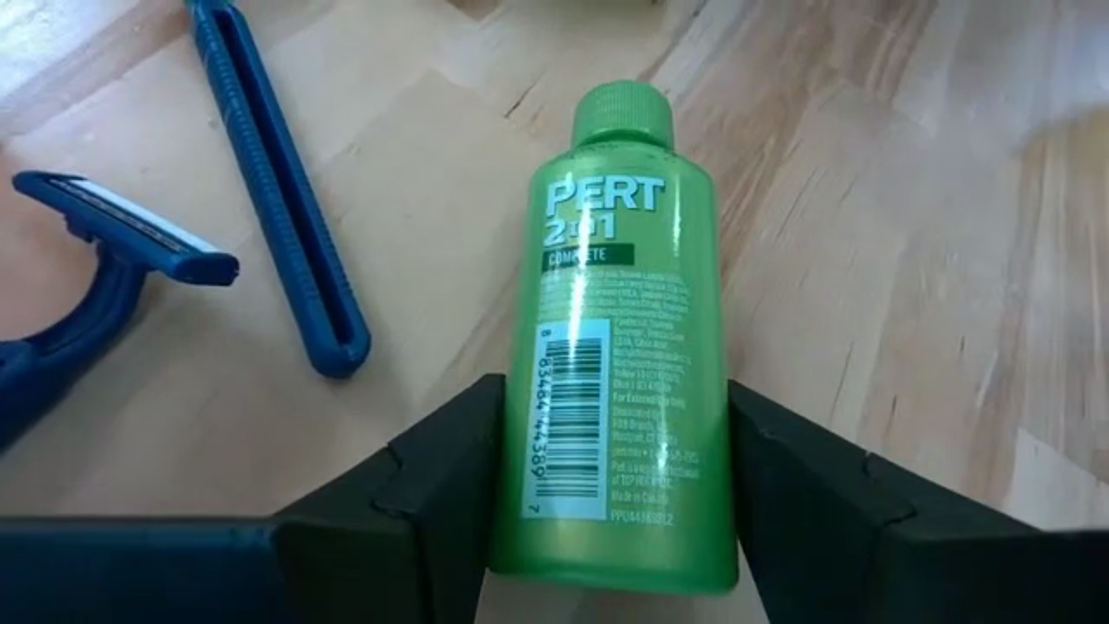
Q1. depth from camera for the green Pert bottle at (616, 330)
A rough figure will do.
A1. roughly 87 mm

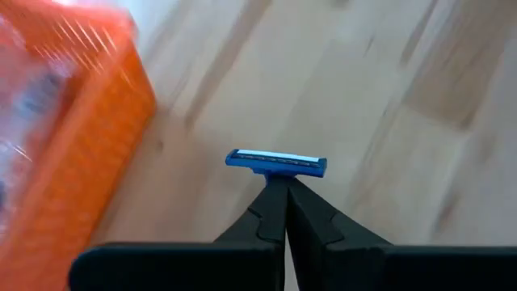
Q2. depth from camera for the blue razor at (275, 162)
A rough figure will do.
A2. roughly 99 mm

